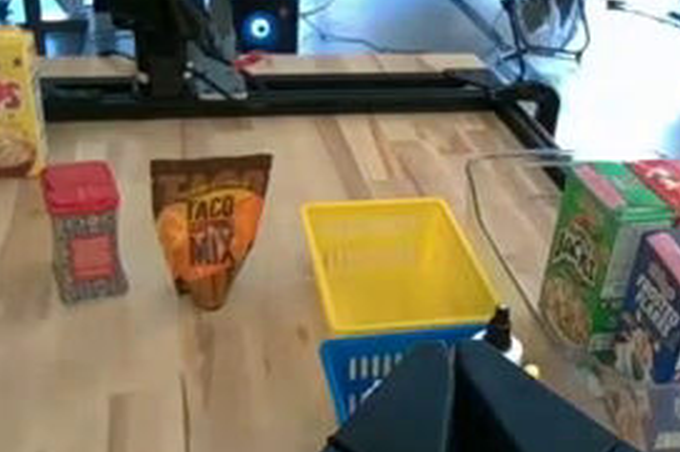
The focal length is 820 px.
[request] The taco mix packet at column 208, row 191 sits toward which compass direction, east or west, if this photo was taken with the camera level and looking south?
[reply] east
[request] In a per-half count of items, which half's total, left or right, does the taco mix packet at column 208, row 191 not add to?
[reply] right
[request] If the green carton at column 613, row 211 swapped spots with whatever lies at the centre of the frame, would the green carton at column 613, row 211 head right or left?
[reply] left
